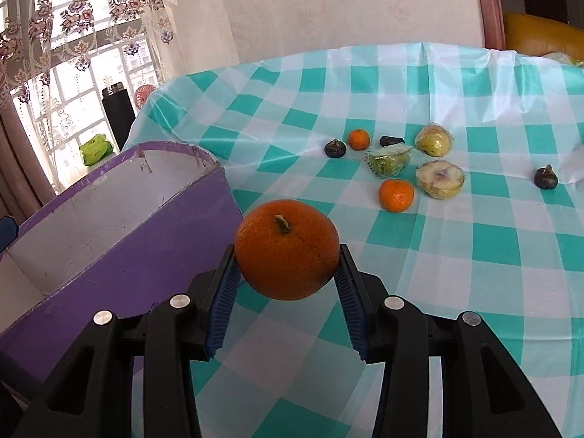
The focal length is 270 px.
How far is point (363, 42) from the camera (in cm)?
80.2
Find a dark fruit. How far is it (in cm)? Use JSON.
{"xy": [334, 148], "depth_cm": 43.4}
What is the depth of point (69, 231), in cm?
30.7
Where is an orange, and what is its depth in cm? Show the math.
Pixel: (396, 193)
Endpoints: (396, 179), (396, 212)
Size in pixels = 212 - 179 = 33 px
True size ~ 3.7 cm
Depth = focal length * true size / size in pixels = 270 * 3.7 / 33 = 30.3 cm
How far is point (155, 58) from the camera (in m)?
1.054
